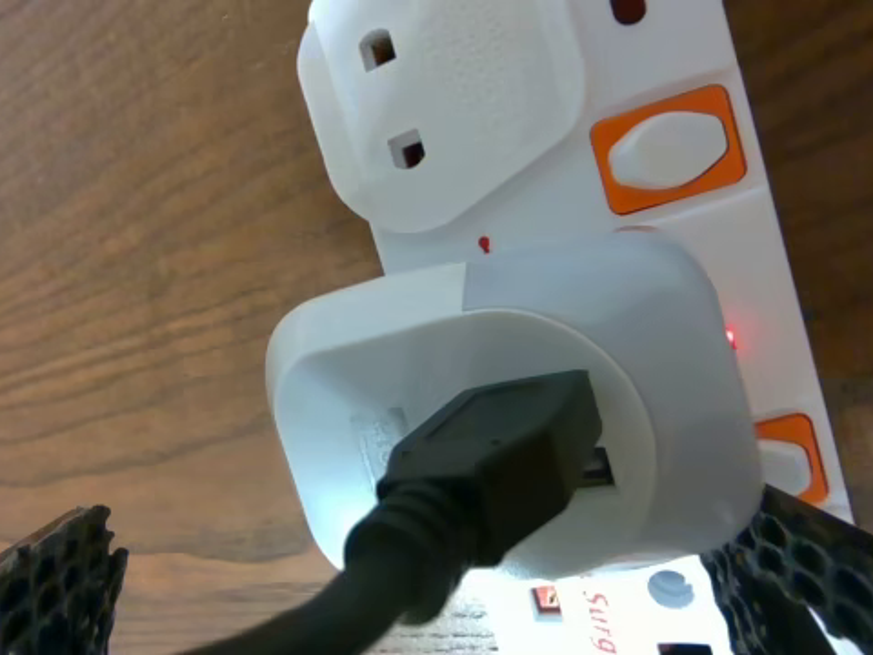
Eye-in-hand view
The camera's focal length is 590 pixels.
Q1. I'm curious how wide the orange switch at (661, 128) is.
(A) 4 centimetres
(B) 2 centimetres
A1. B

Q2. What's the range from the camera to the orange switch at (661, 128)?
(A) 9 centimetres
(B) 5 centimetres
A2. A

